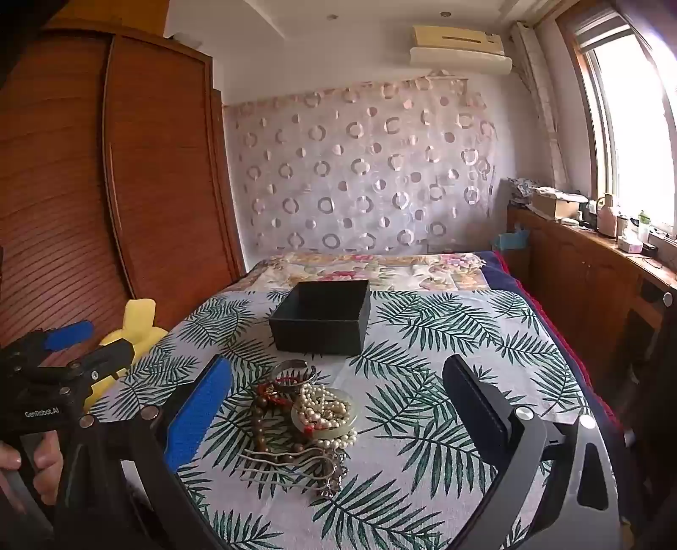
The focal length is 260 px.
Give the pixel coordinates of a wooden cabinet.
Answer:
[593, 271]

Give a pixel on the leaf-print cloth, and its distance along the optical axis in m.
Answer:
(423, 339), 0.357 m

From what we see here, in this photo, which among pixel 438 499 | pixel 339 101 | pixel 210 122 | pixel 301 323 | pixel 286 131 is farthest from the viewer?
pixel 286 131

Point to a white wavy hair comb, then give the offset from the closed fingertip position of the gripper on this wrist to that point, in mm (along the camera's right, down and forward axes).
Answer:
(279, 461), offset (-56, 134, 76)

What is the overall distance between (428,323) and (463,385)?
322mm

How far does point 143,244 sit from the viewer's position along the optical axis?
0.831 meters

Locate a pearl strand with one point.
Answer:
(324, 408)

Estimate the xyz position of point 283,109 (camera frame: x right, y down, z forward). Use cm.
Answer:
(-46.9, -153.9, 187.1)

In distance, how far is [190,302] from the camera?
3.695 feet

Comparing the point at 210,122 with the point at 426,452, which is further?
the point at 210,122

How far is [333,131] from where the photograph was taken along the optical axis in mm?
1897

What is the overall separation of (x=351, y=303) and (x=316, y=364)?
13.5 centimetres

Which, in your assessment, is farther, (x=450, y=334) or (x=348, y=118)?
(x=348, y=118)

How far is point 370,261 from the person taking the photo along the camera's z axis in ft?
4.966

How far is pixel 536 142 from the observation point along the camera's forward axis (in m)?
1.525

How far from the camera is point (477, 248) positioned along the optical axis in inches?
80.05

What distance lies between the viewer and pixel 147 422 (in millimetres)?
57

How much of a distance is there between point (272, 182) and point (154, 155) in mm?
1410

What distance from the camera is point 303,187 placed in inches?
84.23

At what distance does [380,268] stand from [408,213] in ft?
2.991

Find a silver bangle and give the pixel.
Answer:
(293, 372)

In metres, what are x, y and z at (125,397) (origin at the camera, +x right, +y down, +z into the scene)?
(-0.327, 0.174, 0.275)
